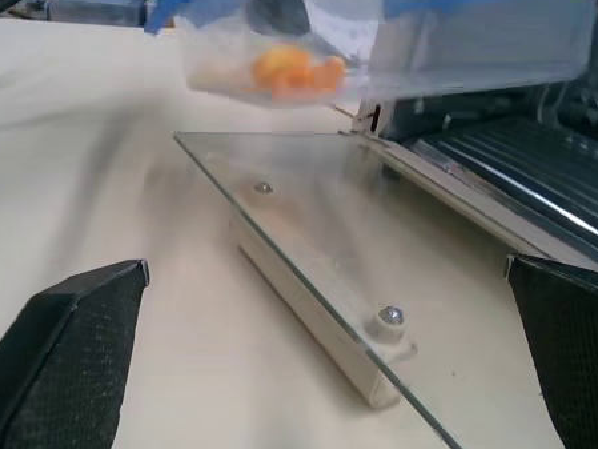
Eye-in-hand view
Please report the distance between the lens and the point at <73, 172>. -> 33.2 cm.
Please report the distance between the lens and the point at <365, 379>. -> 19.8 cm.
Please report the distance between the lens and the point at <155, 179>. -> 33.7 cm.
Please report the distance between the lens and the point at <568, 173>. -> 36.1 cm.
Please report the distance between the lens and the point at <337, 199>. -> 31.8 cm.
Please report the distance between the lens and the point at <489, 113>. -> 41.9 cm.
